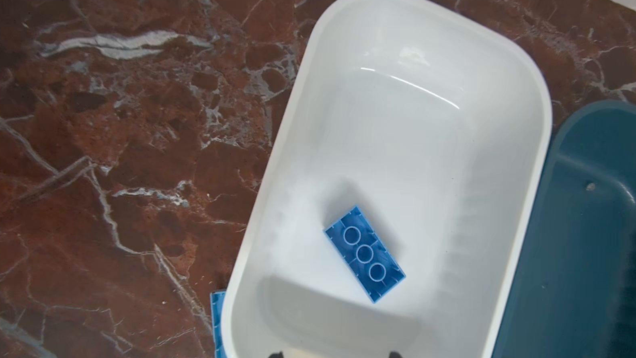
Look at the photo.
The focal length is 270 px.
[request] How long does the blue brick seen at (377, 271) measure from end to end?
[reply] Based on the photo, the length of the blue brick seen at (377, 271) is estimated at 0.062 m.
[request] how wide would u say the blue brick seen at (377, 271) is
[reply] The width of the blue brick seen at (377, 271) is 0.030 m.
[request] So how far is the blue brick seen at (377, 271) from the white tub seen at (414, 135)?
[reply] The blue brick seen at (377, 271) and the white tub seen at (414, 135) are 0.112 m apart.
